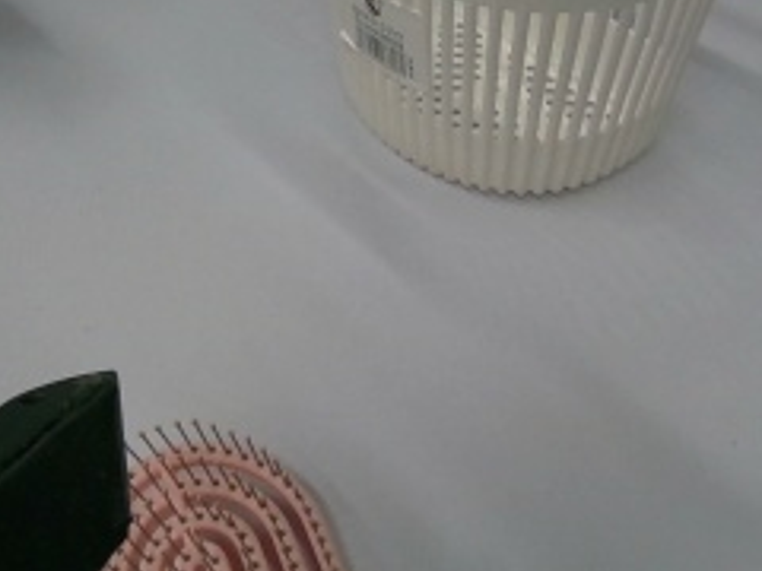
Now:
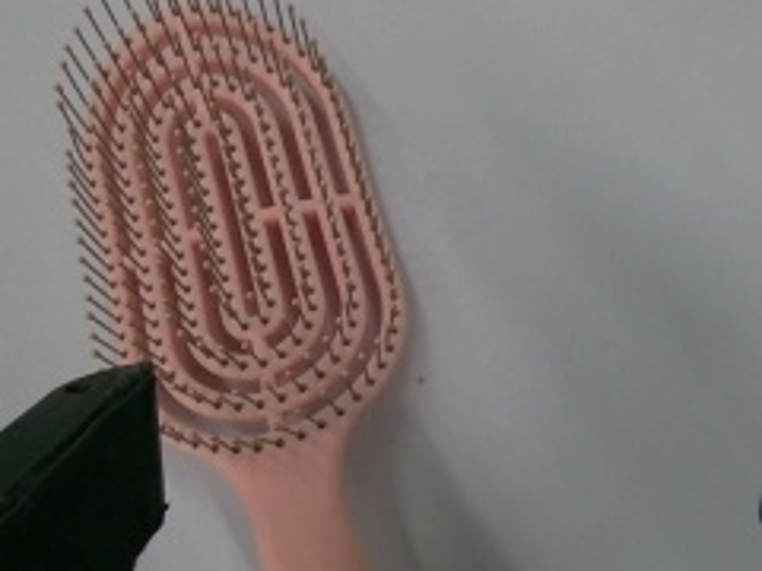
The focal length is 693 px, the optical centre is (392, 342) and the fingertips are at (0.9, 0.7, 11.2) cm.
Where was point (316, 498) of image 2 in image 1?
out of view
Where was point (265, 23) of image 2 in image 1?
[240, 454]
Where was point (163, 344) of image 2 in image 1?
out of view
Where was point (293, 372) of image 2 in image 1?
out of view
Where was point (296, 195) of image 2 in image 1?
out of view
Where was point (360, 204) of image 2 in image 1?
out of view
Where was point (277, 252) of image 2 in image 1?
out of view
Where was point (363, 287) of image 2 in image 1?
out of view
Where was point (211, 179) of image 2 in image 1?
out of view
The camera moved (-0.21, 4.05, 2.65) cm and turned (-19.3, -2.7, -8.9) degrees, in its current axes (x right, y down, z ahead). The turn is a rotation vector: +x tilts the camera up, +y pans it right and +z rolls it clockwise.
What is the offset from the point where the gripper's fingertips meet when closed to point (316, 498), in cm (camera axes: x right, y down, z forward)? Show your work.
Match in image 1: out of view, so can't triangulate
Estimated depth ≈ 15.0 cm
Right of the camera = (x − centre x) × depth / focal length = (316 − 392) × 15.0 / 693 = -1.6 cm
Down from the camera = (y − centre y) × depth / focal length = (498 − 342) × 15.0 / 693 = 3.4 cm
From the fingertips = (right, down, depth) − fingertips = (-1.6, 3.4, 15.0) − (0.9, 0.7, 11.2) = (-2.5, 2.7, 3.8) cm
Would the fingertips close on that exact spot? no
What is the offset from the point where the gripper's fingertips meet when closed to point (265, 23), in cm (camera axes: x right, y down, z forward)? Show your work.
Match in image 1: (240, 454)
Lens distortion: small
With the camera's turn undone = (240, 454) rotated by (19.3, 2.7, 8.9) degrees = (276, 197)
Disparity in y = 197 − 23 = 174 px
Pixels from centre = 197 − 342 = -145 px
Depth = (focal length × move down − pixels from centre × move ahead) / disparity = (693 × 4.05 − (-145) × 2.65) / 174 = (2806.65 − (-384.25)) / 174 = 3190.9 / 174 = 18.3 cm
Right of the camera = (x − centre x) × depth / focal length = (265 − 392) × 18.3 / 693 = -3.4 cm
Down from the camera = (y − centre y) × depth / focal length = (23 − 342) × 18.3 / 693 = -8.4 cm
From the fingertips = (right, down, depth) − fingertips = (-3.4, -8.4, 18.3) − (0.9, 0.7, 11.2) = (-4.3, -9.1, 7.1) cm
Would the fingertips close on that exact spot? no
